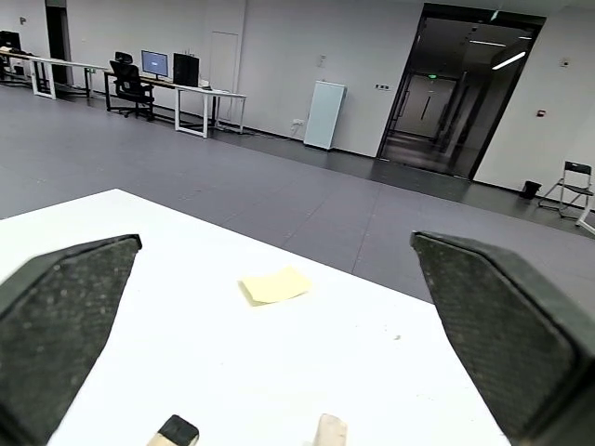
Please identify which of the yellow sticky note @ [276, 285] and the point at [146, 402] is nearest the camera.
the point at [146, 402]

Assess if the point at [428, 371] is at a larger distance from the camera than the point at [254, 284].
no

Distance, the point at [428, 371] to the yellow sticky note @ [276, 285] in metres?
~0.221 m

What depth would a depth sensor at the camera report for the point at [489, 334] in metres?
~0.067 m

